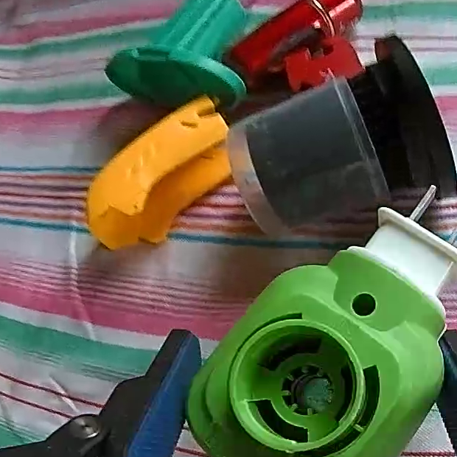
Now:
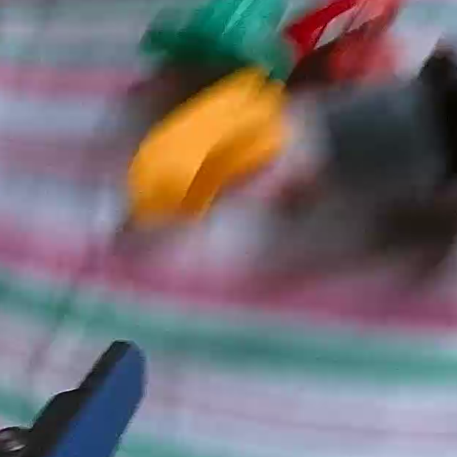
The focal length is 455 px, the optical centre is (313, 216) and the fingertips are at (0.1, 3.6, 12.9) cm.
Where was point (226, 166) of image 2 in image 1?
[182, 190]
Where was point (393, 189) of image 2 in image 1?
[345, 198]
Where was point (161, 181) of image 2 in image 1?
[116, 209]
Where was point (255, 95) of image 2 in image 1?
[204, 114]
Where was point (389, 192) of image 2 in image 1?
[341, 202]
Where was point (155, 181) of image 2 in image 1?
[112, 209]
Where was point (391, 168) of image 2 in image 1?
[337, 177]
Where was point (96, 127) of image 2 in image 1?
[69, 163]
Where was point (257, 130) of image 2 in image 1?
[207, 150]
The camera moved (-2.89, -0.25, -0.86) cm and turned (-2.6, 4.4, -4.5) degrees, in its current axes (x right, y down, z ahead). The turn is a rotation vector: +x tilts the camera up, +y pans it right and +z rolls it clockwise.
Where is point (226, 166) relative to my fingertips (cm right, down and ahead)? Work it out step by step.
In image 1: (182, 190)
Lens distortion: small
Corrected for the turn = (182, 190) rotated by (2.6, -4.4, 4.5) degrees = (146, 156)
Parallax in x = 146 - 226 = -80 px
Pixels from centre = 146 - 313 = -167 px
Depth = (focal length * move right - pixels from centre * move ahead) / parallax = (455 * (-2.89) - (-167) * (-0.86)) / (-80) = (-1314.95 - 143.62) / (-80) = -1458.57 / (-80) = 18.2 cm
Right of the camera = (x - centre x) * depth / focal length = (226 - 313) * 18.2 / 455 = -3.5 cm
Down from the camera = (y - centre y) * depth / focal length = (166 - 216) * 18.2 / 455 = -2.0 cm
From the fingertips = (right, down, depth) - fingertips = (-3.5, -2.0, 18.2) - (0.1, 3.6, 12.9) = (-3.6, -5.6, 5.3) cm
Is that point where the fingertips would close? no
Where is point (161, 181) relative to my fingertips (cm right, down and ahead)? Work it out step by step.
In image 1: (116, 209)
Lens distortion: too large to triangulate
Depth: about 15.6 cm
Right of the camera: about -5.5 cm
Down from the camera: about -1.3 cm
From the fingertips = (right, down, depth) - fingertips = (-5.5, -1.3, 15.6) - (0.1, 3.6, 12.9) = (-5.6, -4.9, 2.7) cm
Is that point where the fingertips would close? no
